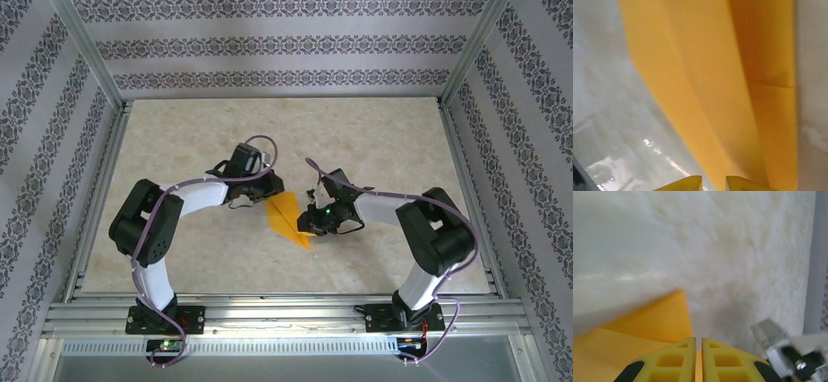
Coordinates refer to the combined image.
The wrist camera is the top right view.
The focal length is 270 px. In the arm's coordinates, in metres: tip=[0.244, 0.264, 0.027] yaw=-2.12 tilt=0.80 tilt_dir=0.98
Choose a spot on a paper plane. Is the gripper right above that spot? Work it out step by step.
Paper plane: at (712, 39)
Where the gripper would land: (740, 169)
Gap right in the image ~ -0.014 m
Gap up in the image ~ 0.049 m
Image right, in the arm's axes = (cos(yaw), sin(yaw)) = (cos(-2.12), sin(-2.12)) = (-0.522, -0.853)
Image up, in the arm's axes = (-sin(yaw), cos(yaw)) = (0.853, -0.522)
Move = gap right * image right + gap up * image up = -0.014 * (-0.522, -0.853) + 0.049 * (0.853, -0.522) = (0.049, -0.014) m
Goal = tip + move = (0.244, 0.264) + (0.049, -0.014) = (0.293, 0.250) m
Distance to move = sqrt(0.049**2 + (-0.014)**2) = 0.051 m
Lined up (within 0.02 m)? 0.051 >= 0.02, so no
